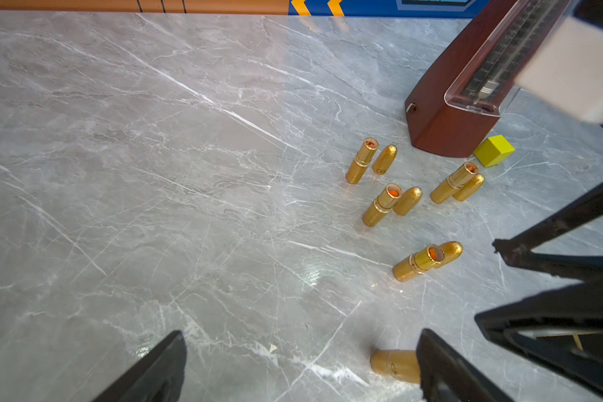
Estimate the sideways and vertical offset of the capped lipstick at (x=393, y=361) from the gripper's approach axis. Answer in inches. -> right by 2.6 inches / down by 3.4 inches
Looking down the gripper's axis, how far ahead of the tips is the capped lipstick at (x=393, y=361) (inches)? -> 1.8 inches
